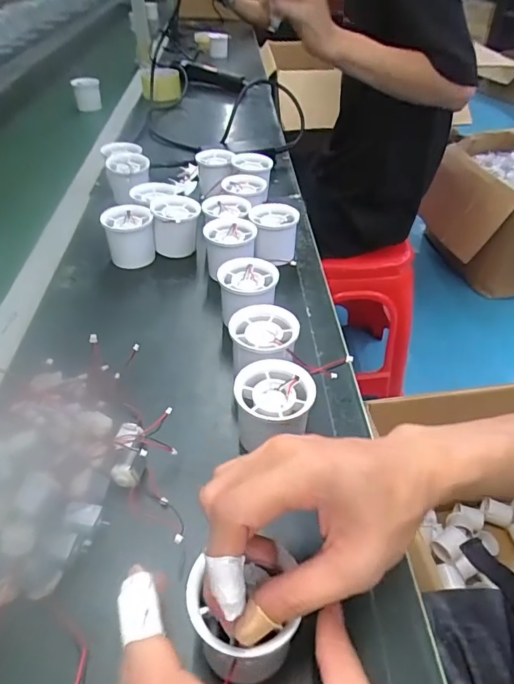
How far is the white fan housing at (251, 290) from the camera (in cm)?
44.8
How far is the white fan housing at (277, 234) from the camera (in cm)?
53.7
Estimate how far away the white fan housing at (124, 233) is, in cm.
52.9
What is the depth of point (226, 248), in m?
0.49
